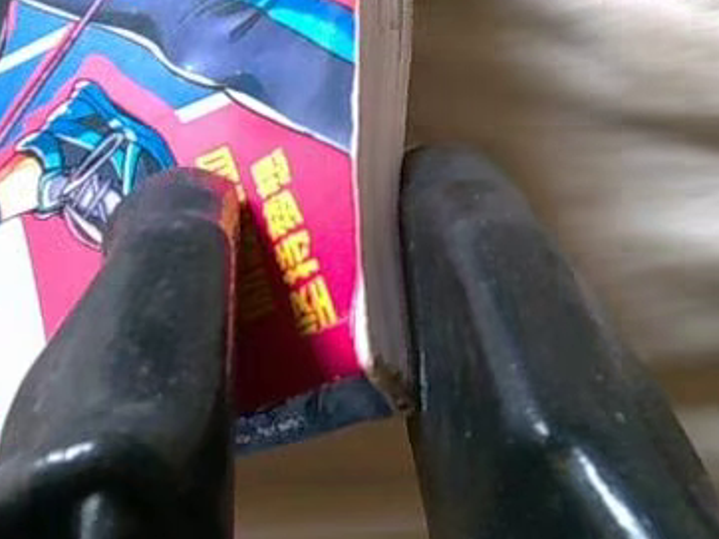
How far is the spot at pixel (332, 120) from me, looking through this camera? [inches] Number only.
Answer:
4
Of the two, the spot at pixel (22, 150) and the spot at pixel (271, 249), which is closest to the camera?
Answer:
spot at pixel (271, 249)
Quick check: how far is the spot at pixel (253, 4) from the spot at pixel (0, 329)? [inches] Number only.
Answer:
2
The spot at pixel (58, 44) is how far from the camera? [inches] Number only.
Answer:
5
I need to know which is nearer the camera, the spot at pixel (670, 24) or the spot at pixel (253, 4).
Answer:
spot at pixel (253, 4)
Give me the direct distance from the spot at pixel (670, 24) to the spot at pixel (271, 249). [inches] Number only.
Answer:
3
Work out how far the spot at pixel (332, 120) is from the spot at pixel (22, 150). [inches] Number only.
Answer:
2
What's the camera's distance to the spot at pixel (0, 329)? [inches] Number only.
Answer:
4
